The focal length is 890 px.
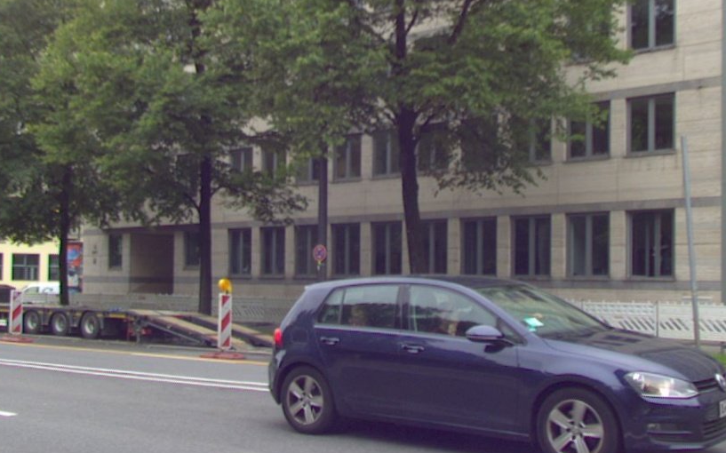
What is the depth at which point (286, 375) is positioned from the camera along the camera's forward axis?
8189mm

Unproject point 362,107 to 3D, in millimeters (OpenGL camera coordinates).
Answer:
(-37, 2935, -22551)

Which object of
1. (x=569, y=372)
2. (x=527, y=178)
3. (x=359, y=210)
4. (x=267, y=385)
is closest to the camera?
(x=569, y=372)

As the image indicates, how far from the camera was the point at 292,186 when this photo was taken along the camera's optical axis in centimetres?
3545

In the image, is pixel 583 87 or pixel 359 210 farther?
pixel 359 210

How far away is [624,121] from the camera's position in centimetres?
2699

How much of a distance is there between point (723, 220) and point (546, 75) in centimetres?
646

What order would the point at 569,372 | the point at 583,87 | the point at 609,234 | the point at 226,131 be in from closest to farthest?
the point at 569,372, the point at 583,87, the point at 226,131, the point at 609,234

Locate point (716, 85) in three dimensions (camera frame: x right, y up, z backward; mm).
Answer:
(9865, 3819, -25310)

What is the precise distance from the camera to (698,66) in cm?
2570

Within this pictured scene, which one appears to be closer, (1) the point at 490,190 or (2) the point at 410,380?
(2) the point at 410,380

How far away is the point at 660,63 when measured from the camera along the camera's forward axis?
86.6ft

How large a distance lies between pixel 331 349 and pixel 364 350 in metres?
0.31

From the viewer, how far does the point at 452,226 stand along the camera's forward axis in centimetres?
3059

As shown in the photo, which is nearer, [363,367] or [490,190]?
[363,367]

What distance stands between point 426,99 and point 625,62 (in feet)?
24.0

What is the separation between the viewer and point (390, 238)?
32474 mm

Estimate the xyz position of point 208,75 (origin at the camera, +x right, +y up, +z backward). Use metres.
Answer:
(-4.28, 4.03, -24.40)

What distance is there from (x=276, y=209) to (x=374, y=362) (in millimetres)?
28527

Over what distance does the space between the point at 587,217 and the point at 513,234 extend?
8.69 ft

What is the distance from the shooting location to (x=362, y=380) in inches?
304

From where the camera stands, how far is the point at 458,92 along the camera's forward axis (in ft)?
67.3

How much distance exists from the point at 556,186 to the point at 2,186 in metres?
18.4
